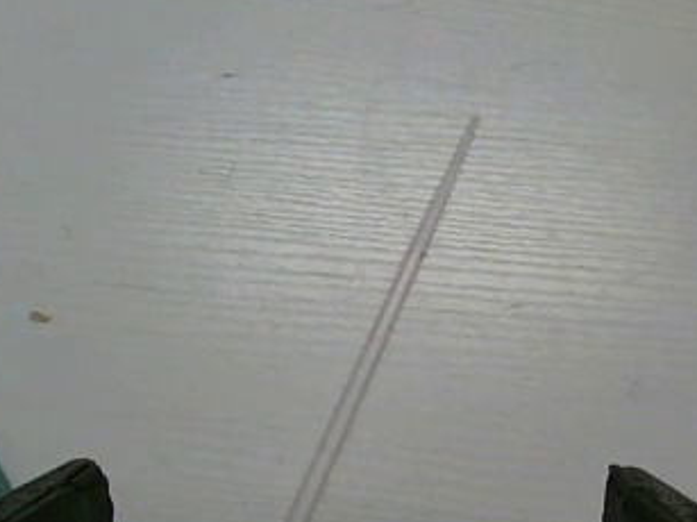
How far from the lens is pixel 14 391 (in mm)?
293

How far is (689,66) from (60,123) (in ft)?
0.703

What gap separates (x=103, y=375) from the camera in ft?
0.966

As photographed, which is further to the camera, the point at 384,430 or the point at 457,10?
the point at 457,10

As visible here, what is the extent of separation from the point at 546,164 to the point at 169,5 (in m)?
0.137

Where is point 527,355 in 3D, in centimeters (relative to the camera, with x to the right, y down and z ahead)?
(6.1, 3.2, 29.8)

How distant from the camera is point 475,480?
0.291 meters

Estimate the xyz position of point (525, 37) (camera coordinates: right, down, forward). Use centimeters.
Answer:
(6.1, -7.5, 31.4)

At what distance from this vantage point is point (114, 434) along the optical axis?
29.2 cm

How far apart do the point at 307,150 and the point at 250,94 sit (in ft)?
0.088

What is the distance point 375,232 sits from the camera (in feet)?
0.995

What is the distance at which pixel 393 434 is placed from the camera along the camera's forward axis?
293mm

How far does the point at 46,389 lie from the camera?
0.294 meters

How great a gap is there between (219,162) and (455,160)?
0.260 feet

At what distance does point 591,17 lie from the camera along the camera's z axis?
31.6 cm

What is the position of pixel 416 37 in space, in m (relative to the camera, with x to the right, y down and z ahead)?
(0.023, -0.075, 0.313)

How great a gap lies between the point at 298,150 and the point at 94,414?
0.363 ft

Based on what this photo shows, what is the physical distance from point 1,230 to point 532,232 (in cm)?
17.7

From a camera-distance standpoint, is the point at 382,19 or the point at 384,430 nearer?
the point at 384,430

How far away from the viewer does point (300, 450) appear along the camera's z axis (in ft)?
0.958
